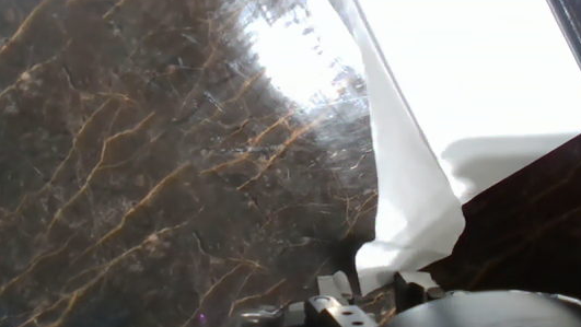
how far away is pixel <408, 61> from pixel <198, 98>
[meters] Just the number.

0.138

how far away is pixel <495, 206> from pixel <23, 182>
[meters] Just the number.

0.331

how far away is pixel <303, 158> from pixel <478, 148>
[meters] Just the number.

0.108

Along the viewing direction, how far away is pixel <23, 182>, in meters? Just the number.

0.369

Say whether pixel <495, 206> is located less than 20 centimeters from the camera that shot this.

No

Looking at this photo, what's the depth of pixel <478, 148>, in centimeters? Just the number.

30.1

